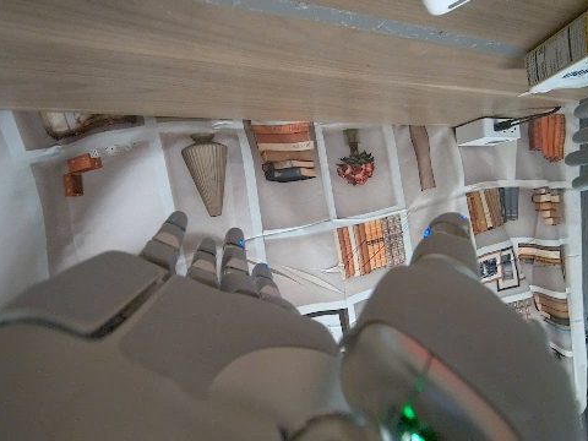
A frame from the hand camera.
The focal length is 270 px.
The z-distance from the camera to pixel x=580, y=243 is 34.0 inches.
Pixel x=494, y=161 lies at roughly 31.6 inches from the camera.
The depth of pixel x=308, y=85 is 16.1 inches.
